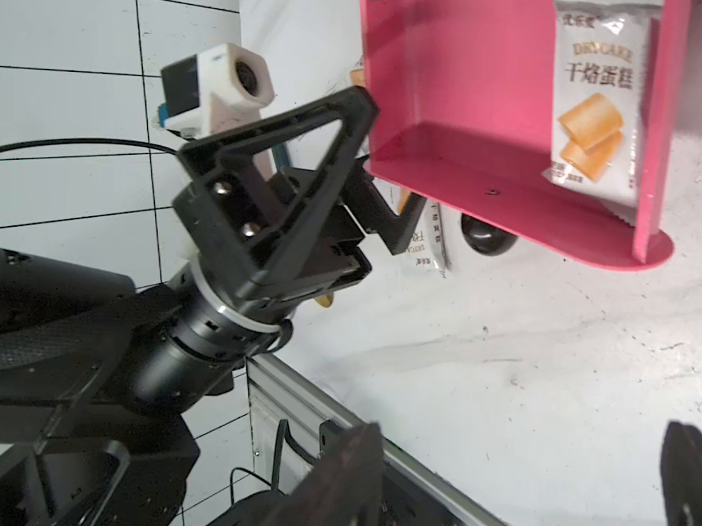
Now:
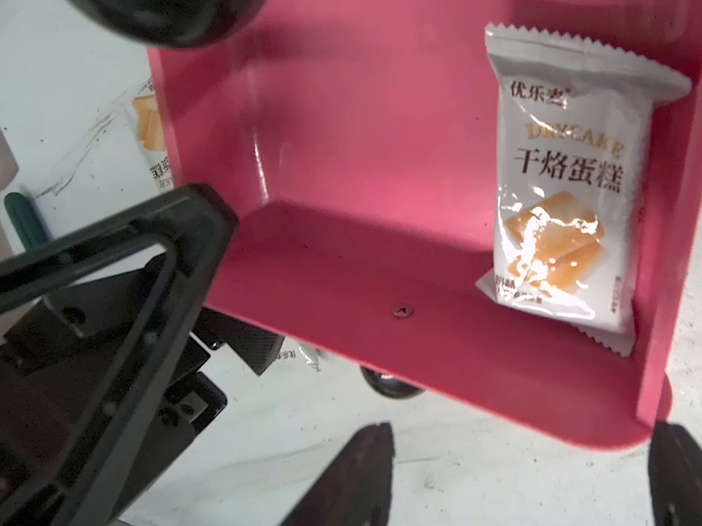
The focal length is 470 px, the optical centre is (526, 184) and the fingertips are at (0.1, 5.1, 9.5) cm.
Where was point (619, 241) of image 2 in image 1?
[633, 128]
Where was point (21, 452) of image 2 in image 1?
[267, 216]
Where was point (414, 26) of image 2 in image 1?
out of view
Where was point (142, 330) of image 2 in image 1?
[324, 164]
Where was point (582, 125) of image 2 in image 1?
[607, 42]
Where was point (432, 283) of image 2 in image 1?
[515, 182]
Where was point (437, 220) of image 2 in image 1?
[520, 131]
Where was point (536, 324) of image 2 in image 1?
[578, 202]
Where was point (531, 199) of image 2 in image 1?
[576, 101]
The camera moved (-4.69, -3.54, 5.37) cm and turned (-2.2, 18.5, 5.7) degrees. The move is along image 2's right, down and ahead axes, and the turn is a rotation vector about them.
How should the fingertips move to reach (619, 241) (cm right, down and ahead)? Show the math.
Match in image 1: (633, 128)
Lens distortion: small
Corrected for the turn = (633, 128) rotated by (2.2, -18.5, -5.7) degrees = (473, 108)
Parallax in x = 473 - 619 = -146 px
Pixels from centre = 473 - 526 = -53 px
Depth = (focal length · move right - pixels from centre · move ahead) / parallax = (470 · (-4.69) - (-53) · 5.37) / (-146) = (-2204.3 - (-284.61)) / (-146) = -1919.69 / (-146) = 13.1 cm
Right of the camera = (x - centre x) · depth / focal length = (619 - 526) · 13.1 / 470 = 2.6 cm
Down from the camera = (y - centre y) · depth / focal length = (241 - 184) · 13.1 / 470 = 1.6 cm
Offset = (right, down, depth) - fingertips = (2.6, 1.6, 13.1) - (0.1, 5.1, 9.5) = (2.5, -3.5, 3.6) cm
Between the fingers? no
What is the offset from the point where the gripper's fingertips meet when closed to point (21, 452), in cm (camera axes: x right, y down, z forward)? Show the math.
Match in image 1: (267, 216)
Lens distortion: small
Corrected for the turn = (267, 216) rotated by (2.2, -18.5, -5.7) degrees = (23, 246)
Parallax in y = 246 - 452 = -206 px
Pixels from centre = 246 - 184 = 62 px
Depth = (focal length · move down - pixels from centre · move ahead) / parallax = (470 · (-3.54) - 62 · 5.37) / (-206) = (-1663.8 - 332.94) / (-206) = -1996.74 / (-206) = 9.7 cm
Right of the camera ≈ -10.4 cm
Down from the camera ≈ 5.2 cm
Offset = (right, down, depth) - fingertips = (-10.4, 5.2, 9.7) - (0.1, 5.1, 9.5) = (-10.5, 0.1, 0.2) cm
Between the fingers? no
